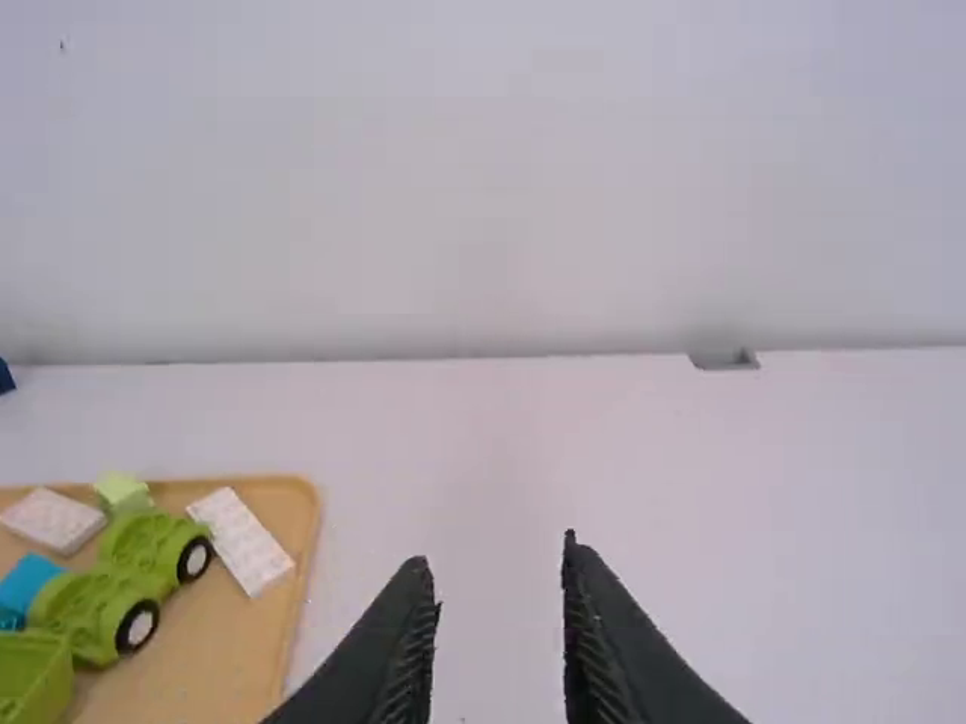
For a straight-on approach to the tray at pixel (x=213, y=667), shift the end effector 157 mm to the left and 218 mm down.
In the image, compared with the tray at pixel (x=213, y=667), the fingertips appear higher.
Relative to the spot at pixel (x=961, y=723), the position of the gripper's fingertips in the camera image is higher.
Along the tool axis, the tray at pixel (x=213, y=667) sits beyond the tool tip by 147 mm.
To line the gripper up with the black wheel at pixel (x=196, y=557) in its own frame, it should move 189 mm to the left and 197 mm down.
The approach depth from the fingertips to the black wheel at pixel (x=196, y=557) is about 208 mm.
